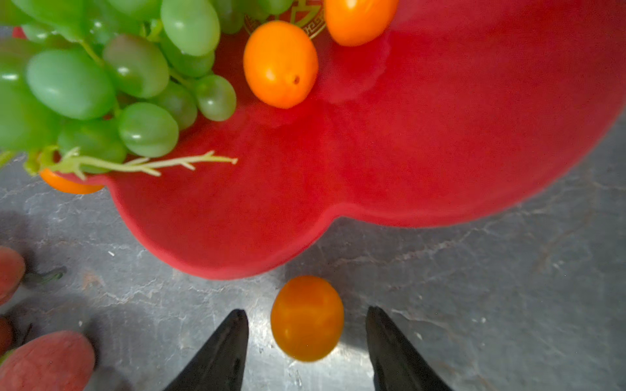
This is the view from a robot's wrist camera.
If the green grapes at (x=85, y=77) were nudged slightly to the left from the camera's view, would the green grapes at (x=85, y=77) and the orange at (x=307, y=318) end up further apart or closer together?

Further apart

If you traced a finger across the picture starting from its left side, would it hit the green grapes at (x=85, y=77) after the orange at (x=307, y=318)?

No

